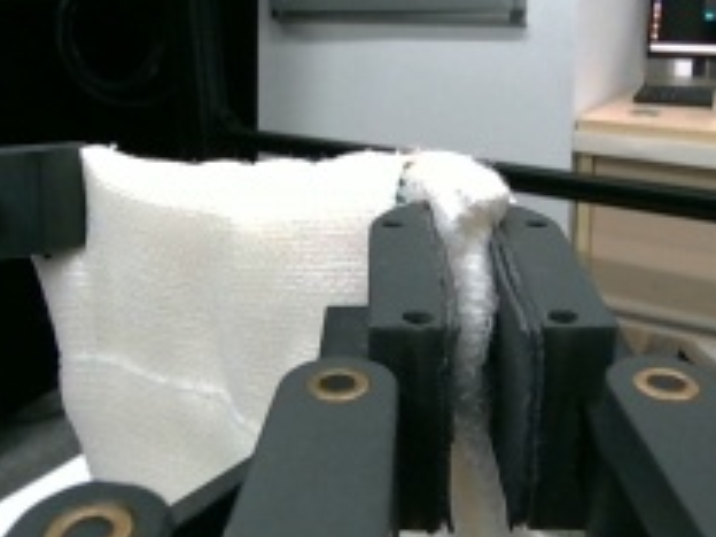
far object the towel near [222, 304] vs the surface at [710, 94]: The surface at [710, 94].
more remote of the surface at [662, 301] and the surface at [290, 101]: The surface at [290, 101].
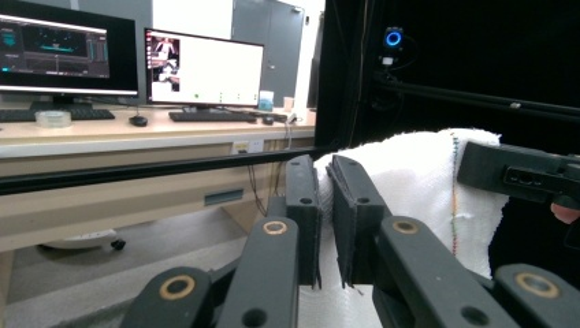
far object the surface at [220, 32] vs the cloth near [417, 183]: The surface at [220, 32].
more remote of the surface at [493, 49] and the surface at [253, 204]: The surface at [253, 204].
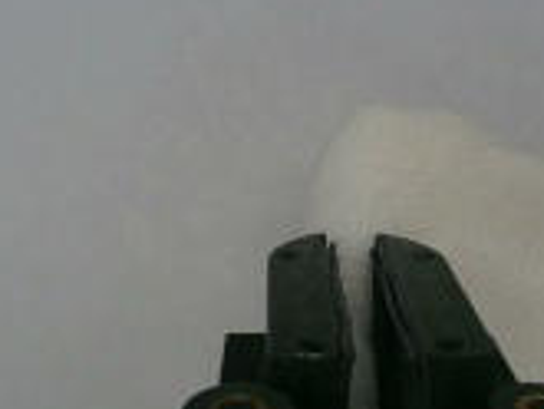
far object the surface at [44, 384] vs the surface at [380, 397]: The surface at [44, 384].
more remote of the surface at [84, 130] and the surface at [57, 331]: The surface at [84, 130].
